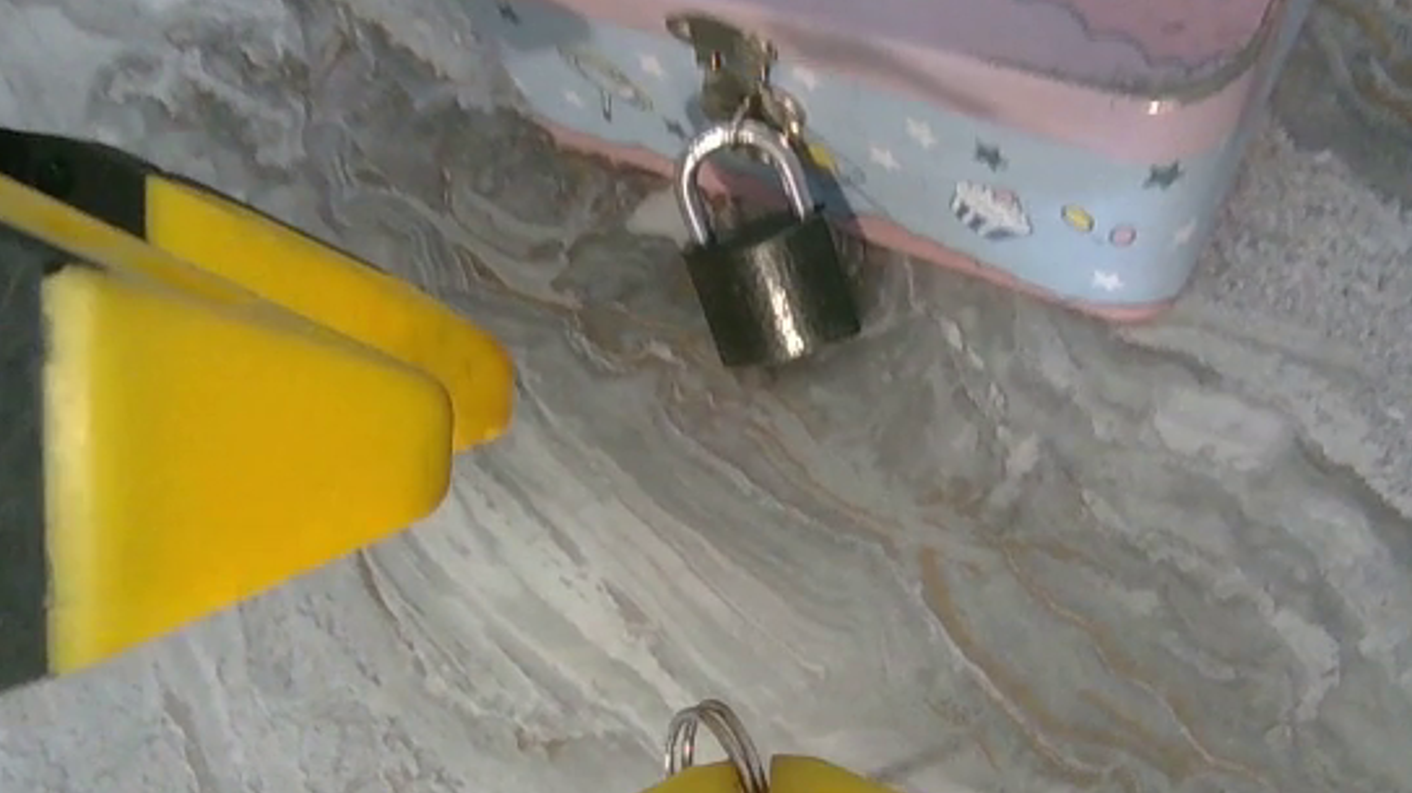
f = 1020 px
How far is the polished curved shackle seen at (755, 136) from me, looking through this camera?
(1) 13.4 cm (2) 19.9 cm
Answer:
(2)
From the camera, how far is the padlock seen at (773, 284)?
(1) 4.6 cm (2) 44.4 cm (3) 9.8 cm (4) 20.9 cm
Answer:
(4)
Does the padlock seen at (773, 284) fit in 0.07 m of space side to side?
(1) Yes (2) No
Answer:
(1)
